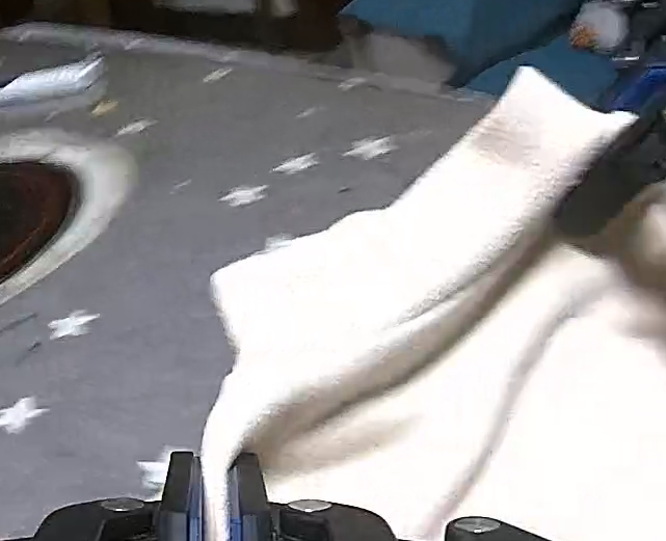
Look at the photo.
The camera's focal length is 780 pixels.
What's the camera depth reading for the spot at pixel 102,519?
about 10.0 cm
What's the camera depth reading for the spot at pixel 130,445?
about 31.1 cm
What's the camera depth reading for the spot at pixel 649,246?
about 24.6 cm
